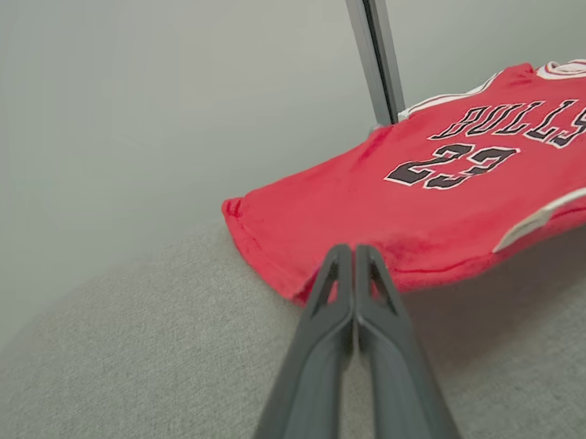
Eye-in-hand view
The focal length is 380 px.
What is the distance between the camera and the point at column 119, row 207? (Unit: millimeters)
733
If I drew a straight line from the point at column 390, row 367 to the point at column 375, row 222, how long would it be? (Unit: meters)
0.203
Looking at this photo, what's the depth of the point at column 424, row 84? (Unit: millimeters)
731
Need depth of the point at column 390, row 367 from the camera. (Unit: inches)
2.6
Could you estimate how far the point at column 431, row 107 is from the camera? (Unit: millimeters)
402
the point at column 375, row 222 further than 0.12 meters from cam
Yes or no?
yes
